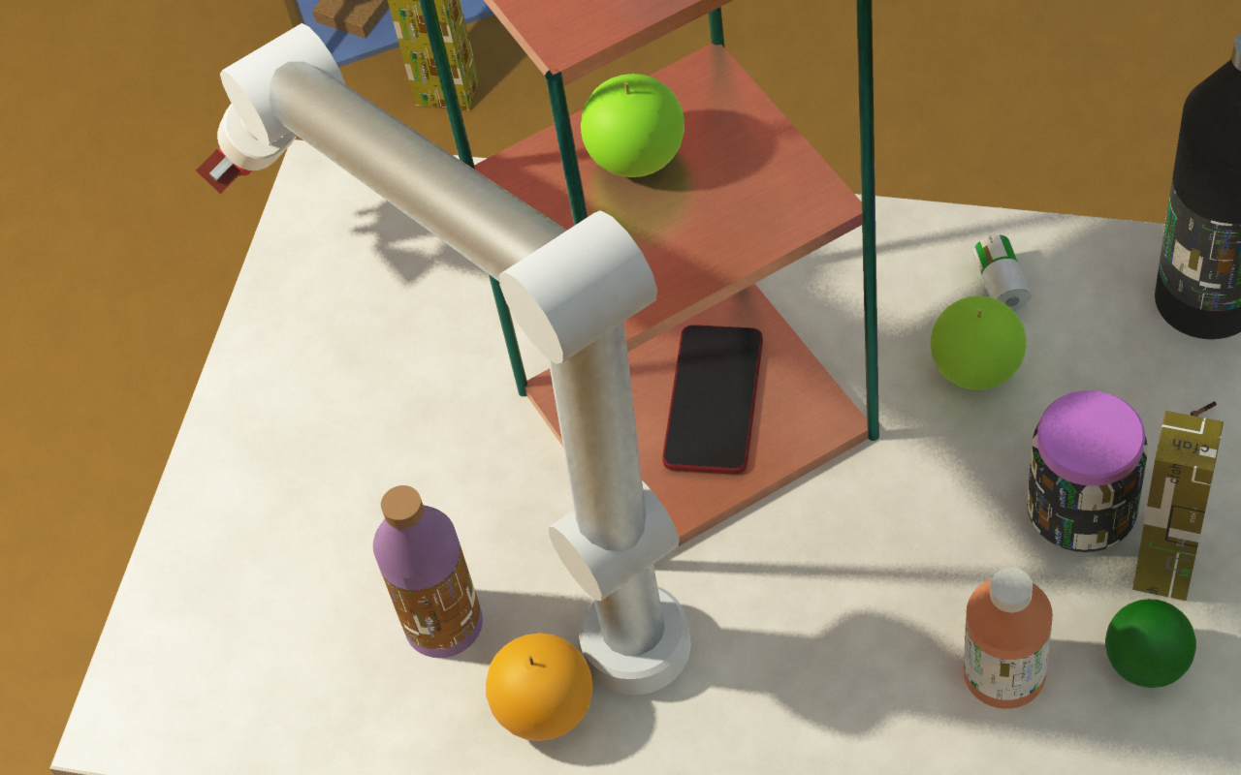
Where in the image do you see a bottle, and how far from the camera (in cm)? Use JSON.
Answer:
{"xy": [1006, 639], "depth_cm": 160.4}

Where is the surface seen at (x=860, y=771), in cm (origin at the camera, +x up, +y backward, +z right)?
(-29.0, -166.7, 18.1)

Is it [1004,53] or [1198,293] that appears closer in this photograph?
[1198,293]

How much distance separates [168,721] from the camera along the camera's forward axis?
175.3 cm

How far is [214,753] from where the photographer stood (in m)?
1.733

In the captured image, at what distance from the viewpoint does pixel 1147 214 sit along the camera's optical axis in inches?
108.86

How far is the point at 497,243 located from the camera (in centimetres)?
136.0

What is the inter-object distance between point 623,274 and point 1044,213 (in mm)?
749

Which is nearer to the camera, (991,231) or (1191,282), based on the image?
(1191,282)

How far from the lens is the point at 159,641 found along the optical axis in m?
1.796

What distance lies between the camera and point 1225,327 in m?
1.843

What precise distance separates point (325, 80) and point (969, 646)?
63.1cm

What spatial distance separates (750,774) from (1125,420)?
0.392 meters

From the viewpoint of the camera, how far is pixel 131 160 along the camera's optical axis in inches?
118.06

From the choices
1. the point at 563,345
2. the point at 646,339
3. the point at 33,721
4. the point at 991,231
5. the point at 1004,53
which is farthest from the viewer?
the point at 1004,53

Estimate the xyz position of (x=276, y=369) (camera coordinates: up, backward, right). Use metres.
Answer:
(0.016, -1.941, -0.302)

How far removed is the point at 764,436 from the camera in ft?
6.008

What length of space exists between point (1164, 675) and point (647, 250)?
49.8 cm
